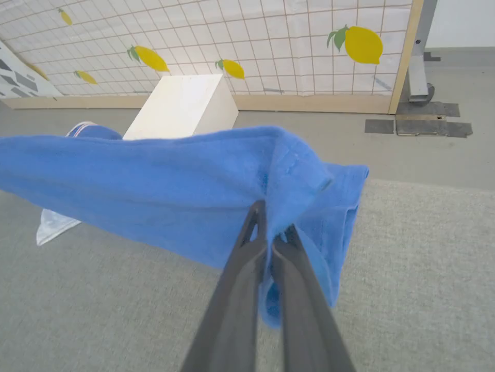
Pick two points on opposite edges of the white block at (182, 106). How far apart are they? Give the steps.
Actual size ≈ 28.4 cm
Opposite edges: (142, 108), (235, 105)
Apparent size = √((235 - 142)² + (108 - 105)²) = 93 px
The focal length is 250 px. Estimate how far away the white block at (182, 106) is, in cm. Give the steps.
Distance = focal length × actual size / apparent size = 250 × 28.4 / 93 = 76.3 cm
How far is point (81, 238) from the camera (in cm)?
26.4
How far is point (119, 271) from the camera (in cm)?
23.1
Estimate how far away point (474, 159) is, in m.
0.58
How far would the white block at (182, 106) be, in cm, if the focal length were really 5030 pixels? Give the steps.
Distance = focal length × actual size / apparent size = 5030 × 28.4 / 93 = 1536.0 cm
